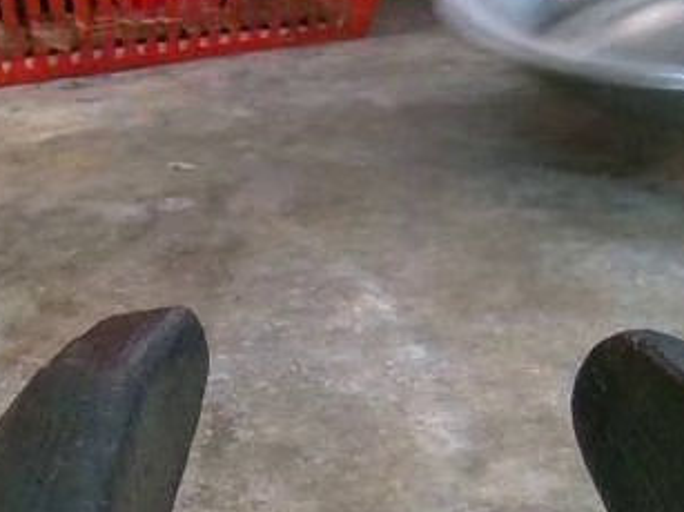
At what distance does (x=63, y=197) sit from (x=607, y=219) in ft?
0.505

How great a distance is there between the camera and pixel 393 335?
18.9cm

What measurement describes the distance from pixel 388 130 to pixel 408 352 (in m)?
0.139

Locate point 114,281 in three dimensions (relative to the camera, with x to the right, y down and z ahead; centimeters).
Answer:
(-5.4, 0.6, 21.5)

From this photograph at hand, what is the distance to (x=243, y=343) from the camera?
18.8cm

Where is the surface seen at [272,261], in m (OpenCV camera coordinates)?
(-0.017, 0.001, 0.221)

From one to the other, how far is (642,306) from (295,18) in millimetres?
266

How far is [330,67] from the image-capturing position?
0.387m

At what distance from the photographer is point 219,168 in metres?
0.283

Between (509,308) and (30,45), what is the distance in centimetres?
26.2

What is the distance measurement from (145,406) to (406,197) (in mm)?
180

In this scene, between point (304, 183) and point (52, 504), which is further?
point (304, 183)

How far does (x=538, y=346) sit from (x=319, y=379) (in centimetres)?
4.5

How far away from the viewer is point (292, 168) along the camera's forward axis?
0.919 feet

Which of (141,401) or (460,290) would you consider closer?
(141,401)

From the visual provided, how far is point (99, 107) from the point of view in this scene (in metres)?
0.346

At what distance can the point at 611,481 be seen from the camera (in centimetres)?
10.3

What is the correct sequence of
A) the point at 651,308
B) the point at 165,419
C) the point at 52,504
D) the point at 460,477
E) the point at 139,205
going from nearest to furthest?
1. the point at 52,504
2. the point at 165,419
3. the point at 460,477
4. the point at 651,308
5. the point at 139,205

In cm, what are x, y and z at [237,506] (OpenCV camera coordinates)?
(-1.7, 4.0, 14.4)

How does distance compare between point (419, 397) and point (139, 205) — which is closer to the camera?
point (419, 397)

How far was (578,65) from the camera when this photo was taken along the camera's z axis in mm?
223

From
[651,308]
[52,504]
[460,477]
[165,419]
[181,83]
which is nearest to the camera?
[52,504]

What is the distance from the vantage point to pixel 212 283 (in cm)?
21.3
